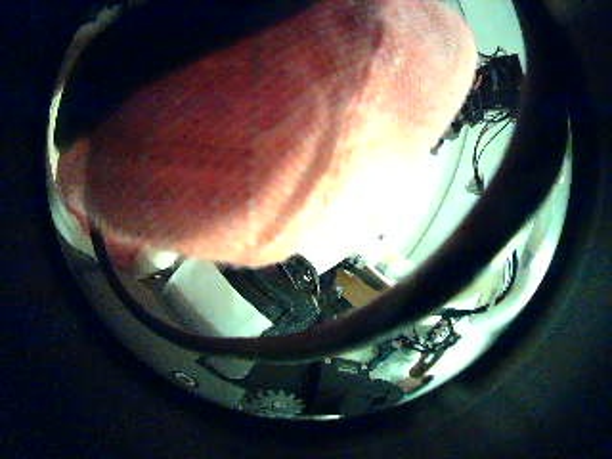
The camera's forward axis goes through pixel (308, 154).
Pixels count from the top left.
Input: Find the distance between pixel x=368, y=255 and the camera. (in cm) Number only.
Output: 44.0
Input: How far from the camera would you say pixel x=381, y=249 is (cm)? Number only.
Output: 42.9
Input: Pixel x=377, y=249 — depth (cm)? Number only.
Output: 43.4
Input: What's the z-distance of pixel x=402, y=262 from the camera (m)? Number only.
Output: 0.369
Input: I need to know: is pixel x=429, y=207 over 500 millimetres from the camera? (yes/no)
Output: yes
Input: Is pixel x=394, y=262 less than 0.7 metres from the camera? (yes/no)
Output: yes
